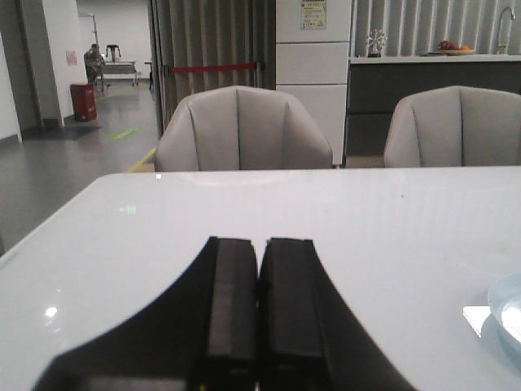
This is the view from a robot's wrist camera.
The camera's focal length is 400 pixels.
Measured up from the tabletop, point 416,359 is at 0 millimetres.
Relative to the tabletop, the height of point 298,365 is 208 millimetres.
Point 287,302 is 210 millimetres above the tabletop.
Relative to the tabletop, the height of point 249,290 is 208 millimetres.
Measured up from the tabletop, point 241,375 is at 206 millimetres.
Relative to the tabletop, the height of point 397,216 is 0 millimetres.
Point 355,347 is 209 millimetres above the tabletop.
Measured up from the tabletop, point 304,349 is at 209 millimetres.
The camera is 261 millimetres above the tabletop.
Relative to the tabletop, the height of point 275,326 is 210 millimetres.
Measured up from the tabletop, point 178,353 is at 213 millimetres.
